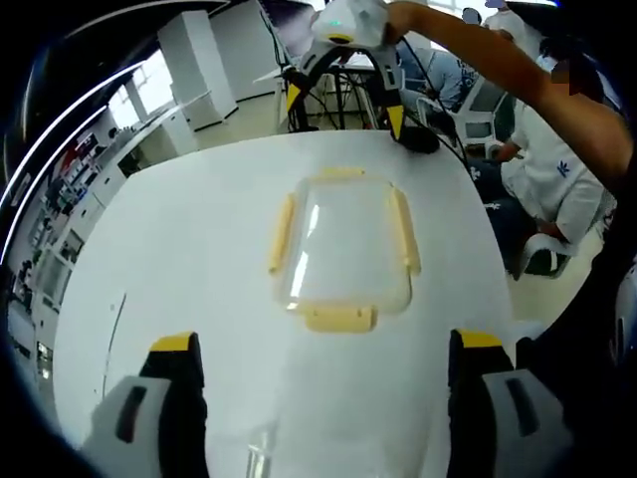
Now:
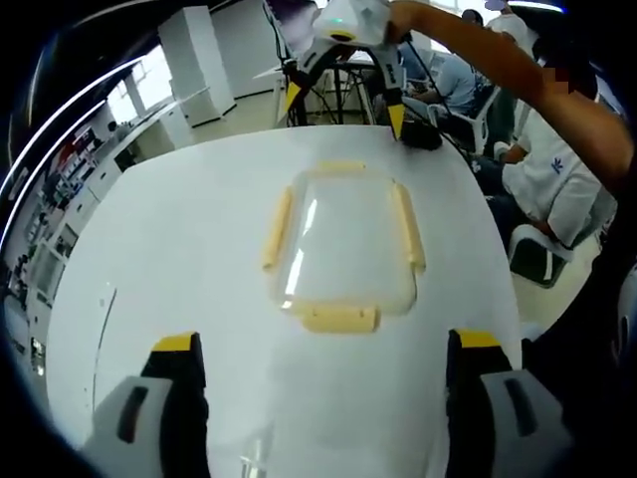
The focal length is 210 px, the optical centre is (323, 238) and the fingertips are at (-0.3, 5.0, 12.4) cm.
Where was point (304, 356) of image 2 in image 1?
[307, 353]
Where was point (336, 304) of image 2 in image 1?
[336, 305]
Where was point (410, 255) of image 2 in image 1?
[406, 258]
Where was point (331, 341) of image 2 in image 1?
[332, 339]
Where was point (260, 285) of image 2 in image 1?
[265, 288]
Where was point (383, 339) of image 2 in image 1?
[380, 337]
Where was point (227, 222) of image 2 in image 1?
[233, 228]
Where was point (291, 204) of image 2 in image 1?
[293, 210]
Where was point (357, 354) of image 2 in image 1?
[357, 352]
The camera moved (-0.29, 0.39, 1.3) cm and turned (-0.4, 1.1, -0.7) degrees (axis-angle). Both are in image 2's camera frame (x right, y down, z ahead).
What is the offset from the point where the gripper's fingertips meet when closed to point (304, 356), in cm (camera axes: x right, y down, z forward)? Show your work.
Match in image 1: (307, 353)
Lens distortion: too large to triangulate
Depth by eye ≈ 16.0 cm
Right of the camera ≈ -1.7 cm
Down from the camera ≈ 10.1 cm
From the fingertips = (right, down, depth) − fingertips = (-1.7, 10.1, 16.0) − (-0.3, 5.0, 12.4) = (-1.4, 5.1, 3.6) cm
Is that point where the fingertips would close? no
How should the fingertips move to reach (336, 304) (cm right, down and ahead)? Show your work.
Match in image 1: (336, 305)
Lens distortion: small
Without the rotation = (336, 305) rotated by (0.4, -1.1, 0.7) degrees = (331, 303)
Shift in x = 331 − 336 = -5 px, too small to triangulate
Depth by eye ≈ 18.5 cm
Right of the camera ≈ 1.2 cm
Down from the camera ≈ 6.0 cm
From the fingertips = (right, down, depth) − fingertips = (1.2, 6.0, 18.5) − (-0.3, 5.0, 12.4) = (1.5, 1.0, 6.1) cm
Is that point where the fingertips would close? no
